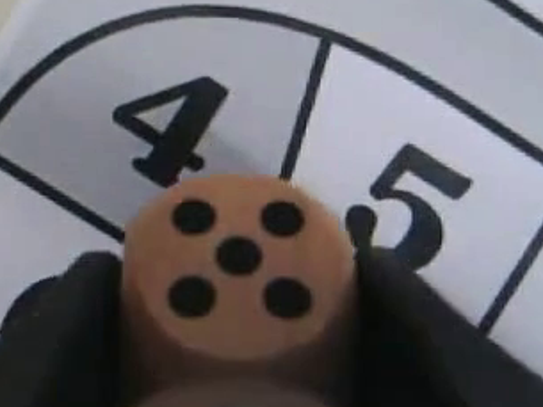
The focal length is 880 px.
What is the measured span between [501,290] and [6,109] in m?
0.101

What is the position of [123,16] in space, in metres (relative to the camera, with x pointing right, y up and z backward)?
(-0.028, 0.036, -0.164)

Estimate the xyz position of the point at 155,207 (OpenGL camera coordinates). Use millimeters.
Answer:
(-15, 0, -114)

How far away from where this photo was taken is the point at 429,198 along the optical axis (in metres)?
0.172

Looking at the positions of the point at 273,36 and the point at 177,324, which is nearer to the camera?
the point at 177,324

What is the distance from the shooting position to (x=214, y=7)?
0.165 meters

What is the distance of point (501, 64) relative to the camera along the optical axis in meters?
0.169

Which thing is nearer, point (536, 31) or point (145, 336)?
point (145, 336)

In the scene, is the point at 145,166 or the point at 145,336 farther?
the point at 145,166

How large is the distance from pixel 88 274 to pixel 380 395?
0.037 m

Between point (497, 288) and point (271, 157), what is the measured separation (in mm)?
50

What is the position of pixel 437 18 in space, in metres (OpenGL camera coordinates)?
(0.032, 0.035, -0.168)

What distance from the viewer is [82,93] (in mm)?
165

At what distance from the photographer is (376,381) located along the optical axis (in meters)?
0.108

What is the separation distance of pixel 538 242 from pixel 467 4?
4.7cm

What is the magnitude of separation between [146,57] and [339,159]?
42mm

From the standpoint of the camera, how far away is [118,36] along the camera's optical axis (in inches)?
6.47

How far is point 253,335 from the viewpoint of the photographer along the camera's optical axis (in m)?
0.105

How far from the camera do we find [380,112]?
16.9 centimetres

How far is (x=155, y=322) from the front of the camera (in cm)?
10.4
